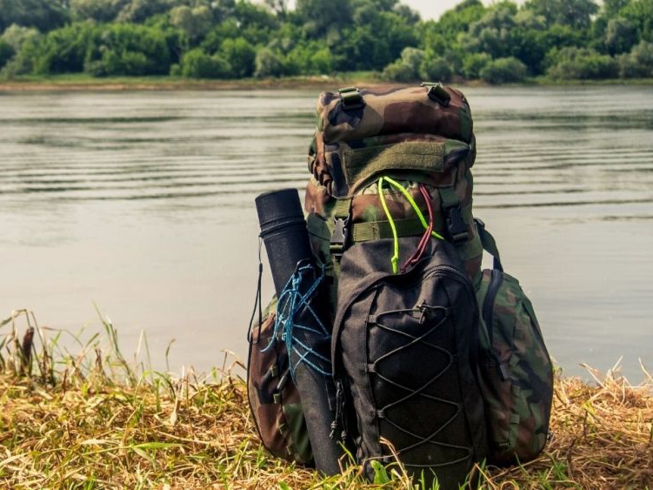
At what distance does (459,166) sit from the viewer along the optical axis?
3.93m

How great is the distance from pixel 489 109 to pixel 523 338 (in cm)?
4519

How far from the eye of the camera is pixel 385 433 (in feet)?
12.4

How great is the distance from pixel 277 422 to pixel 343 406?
0.31 m

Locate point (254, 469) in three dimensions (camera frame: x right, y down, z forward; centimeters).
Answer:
(-26, 80, 405)

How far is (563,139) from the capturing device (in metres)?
26.9

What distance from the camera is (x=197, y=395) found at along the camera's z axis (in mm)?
4870

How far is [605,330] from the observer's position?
757 cm

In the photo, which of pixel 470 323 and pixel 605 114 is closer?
pixel 470 323

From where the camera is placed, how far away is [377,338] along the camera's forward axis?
3653 mm

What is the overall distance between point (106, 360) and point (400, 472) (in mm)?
2317

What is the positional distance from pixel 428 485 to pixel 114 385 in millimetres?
2140

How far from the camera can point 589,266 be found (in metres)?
9.87

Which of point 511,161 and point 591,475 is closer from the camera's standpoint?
point 591,475

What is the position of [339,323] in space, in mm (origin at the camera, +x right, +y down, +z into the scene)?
(43, 256, 3752)

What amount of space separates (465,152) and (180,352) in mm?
3673

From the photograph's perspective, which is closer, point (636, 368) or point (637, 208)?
point (636, 368)

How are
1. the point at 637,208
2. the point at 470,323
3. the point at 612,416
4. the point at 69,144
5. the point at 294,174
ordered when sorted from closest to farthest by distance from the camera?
the point at 470,323
the point at 612,416
the point at 637,208
the point at 294,174
the point at 69,144

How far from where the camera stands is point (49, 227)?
12.6 metres

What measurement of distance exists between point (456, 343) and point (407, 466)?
454mm

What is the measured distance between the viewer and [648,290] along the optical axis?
349 inches

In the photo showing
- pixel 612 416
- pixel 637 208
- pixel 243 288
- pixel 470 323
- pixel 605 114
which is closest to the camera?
pixel 470 323

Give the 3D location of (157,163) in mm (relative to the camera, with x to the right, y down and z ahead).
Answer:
(-3164, -1534, 21370)
